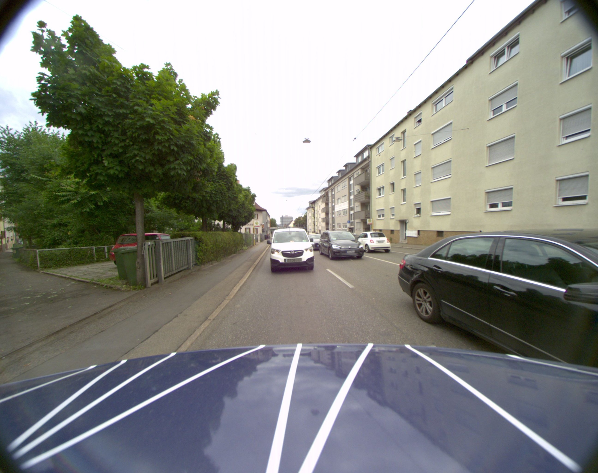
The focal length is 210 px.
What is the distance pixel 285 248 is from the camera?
8282mm

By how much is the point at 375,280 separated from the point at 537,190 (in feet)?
37.7

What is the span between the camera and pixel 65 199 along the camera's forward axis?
38.5 feet

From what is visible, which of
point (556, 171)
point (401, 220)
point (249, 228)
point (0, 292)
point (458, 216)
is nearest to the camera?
point (0, 292)

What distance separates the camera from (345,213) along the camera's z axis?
142 ft

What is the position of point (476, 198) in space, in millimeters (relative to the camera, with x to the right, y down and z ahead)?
(12036, -2776, 14300)

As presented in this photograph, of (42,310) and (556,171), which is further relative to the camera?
(556,171)

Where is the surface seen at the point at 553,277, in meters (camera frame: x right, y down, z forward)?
(2.16, 0.33, 1.79)

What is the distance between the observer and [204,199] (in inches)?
327

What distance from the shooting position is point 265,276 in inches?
334

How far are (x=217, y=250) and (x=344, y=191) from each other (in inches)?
1428

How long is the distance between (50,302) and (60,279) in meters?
3.81

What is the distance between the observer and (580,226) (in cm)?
941

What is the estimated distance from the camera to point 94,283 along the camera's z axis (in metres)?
7.00

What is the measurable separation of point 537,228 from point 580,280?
12.7 metres

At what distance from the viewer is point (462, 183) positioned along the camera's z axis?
15.3 metres

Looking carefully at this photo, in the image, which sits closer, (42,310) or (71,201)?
(42,310)

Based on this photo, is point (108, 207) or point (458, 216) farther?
point (458, 216)

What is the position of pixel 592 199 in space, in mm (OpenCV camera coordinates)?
(12574, -1672, 9038)

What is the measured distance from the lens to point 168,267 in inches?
259

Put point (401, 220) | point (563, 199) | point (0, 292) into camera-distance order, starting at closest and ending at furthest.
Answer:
point (0, 292) → point (563, 199) → point (401, 220)

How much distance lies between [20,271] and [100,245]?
335 cm

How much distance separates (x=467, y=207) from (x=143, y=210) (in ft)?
74.2
